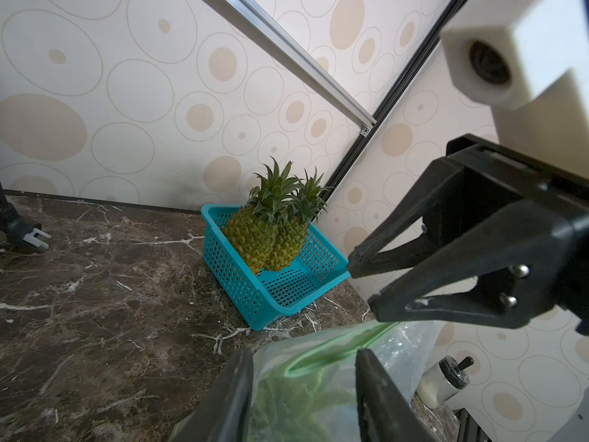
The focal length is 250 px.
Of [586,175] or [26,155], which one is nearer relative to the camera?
[586,175]

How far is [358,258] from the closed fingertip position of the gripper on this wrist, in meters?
0.064

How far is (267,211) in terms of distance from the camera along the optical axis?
18.20 inches

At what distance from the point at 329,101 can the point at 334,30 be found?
0.168 meters

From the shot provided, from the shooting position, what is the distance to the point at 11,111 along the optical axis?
1.248 ft

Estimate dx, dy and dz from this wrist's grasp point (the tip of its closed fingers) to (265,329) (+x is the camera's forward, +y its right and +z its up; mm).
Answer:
(389, -60, -148)

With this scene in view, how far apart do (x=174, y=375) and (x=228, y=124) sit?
0.481 metres

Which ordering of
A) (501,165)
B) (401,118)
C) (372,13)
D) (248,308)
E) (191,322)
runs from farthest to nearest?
(401,118), (372,13), (248,308), (191,322), (501,165)

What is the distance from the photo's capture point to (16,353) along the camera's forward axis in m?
0.274

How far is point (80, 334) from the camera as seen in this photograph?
31.7cm

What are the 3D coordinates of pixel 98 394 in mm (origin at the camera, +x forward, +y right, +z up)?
(285, -220, -183)

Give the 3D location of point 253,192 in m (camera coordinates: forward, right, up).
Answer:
(0.461, -0.075, 0.050)

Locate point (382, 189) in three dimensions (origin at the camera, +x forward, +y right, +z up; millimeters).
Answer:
(843, 305, 100)

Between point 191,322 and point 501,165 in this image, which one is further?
point 191,322

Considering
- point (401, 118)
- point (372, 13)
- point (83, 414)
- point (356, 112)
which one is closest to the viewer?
point (83, 414)

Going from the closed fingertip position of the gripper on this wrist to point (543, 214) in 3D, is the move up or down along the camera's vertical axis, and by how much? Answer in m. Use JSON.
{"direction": "up", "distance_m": 0.053}

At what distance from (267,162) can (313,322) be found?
431 millimetres

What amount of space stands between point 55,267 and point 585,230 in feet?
1.730

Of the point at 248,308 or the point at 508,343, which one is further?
the point at 508,343

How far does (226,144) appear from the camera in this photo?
620 millimetres

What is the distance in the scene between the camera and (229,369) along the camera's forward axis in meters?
0.081

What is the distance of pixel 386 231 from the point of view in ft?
0.448

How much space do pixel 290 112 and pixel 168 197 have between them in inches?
14.69

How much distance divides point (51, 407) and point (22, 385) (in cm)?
3.6

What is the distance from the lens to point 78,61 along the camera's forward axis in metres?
0.389

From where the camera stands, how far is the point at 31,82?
37.4 centimetres

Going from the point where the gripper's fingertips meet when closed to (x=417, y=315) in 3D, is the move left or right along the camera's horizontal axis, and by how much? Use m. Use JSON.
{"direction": "right", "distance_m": 0.058}
